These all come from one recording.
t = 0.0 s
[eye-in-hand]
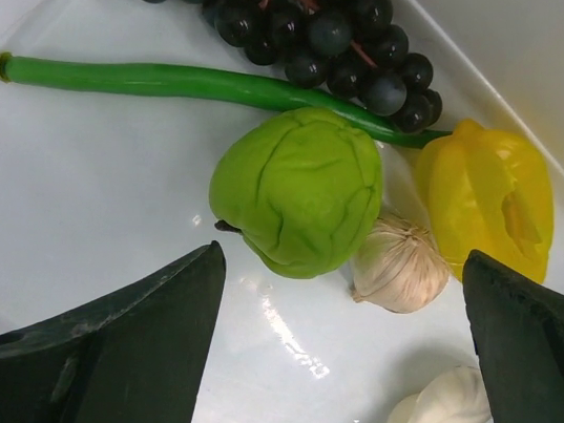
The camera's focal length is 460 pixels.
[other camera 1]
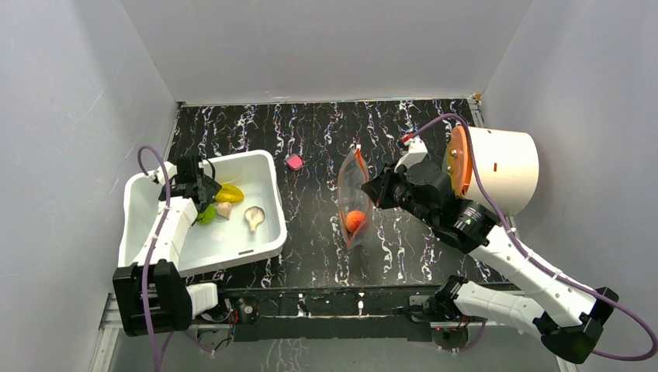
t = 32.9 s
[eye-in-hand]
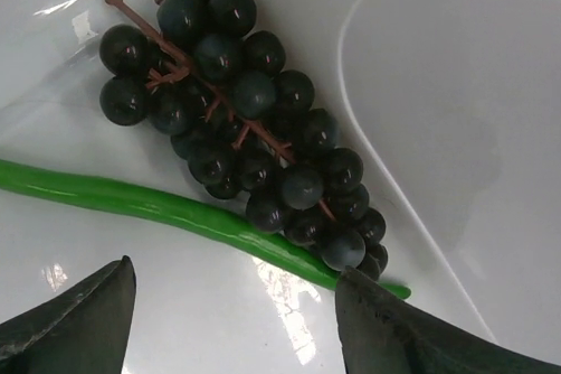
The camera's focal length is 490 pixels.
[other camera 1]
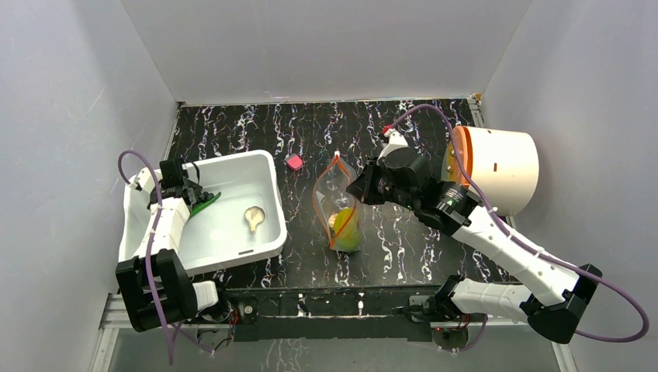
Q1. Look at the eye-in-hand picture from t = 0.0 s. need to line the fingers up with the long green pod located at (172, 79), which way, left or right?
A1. Left.

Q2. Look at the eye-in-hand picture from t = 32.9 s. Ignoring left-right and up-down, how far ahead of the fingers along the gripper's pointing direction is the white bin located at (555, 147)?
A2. Approximately 1.0 cm.

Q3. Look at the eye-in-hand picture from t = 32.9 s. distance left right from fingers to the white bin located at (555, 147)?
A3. 8.2 cm right.

